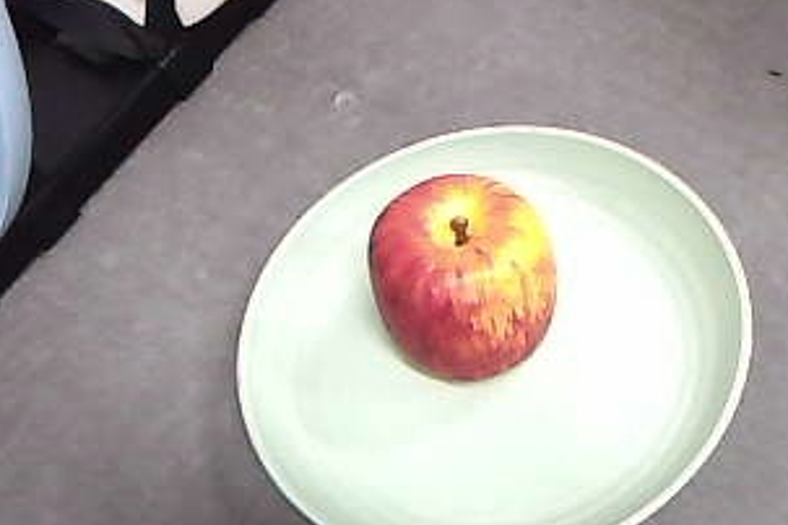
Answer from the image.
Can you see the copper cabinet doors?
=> no
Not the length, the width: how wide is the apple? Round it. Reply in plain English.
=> To grasp the apple, the gripper must open about 7 cm.
